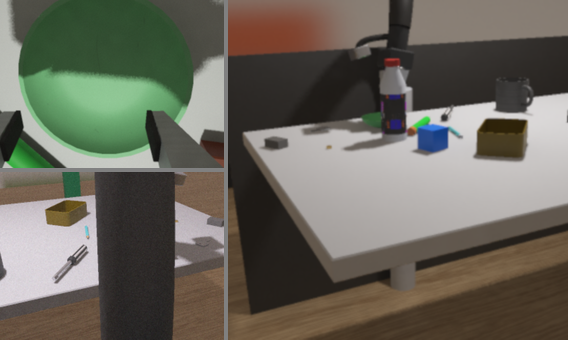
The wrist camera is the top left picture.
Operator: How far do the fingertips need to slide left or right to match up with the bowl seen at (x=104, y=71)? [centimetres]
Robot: right by 1.1 cm
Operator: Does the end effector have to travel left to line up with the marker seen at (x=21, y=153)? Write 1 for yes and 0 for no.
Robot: 1
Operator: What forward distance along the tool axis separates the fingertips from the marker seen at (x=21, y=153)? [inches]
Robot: 1.1 in
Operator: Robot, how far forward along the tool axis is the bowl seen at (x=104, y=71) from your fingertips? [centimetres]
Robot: 4.5 cm
